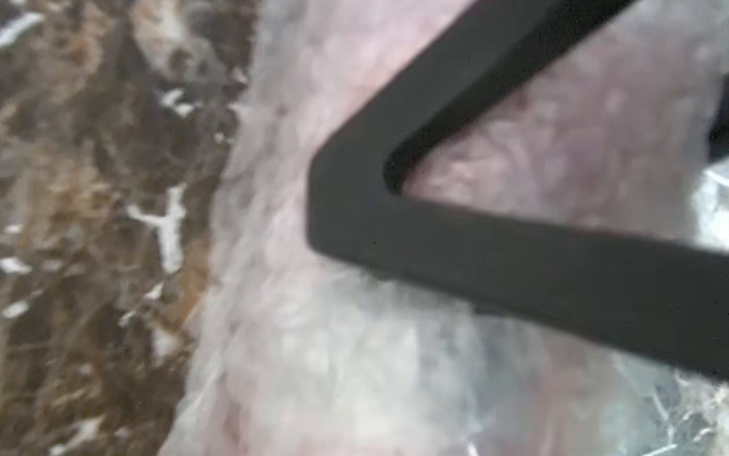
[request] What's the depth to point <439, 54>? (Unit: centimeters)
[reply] 7.7 centimeters
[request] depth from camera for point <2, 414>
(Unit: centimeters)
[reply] 9.4 centimeters
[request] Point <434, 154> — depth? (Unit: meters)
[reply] 0.084 meters
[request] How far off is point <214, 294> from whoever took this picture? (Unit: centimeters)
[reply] 11.6 centimeters
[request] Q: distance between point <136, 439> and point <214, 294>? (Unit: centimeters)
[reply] 3.1 centimeters
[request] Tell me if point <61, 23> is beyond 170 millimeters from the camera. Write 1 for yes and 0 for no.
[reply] 0
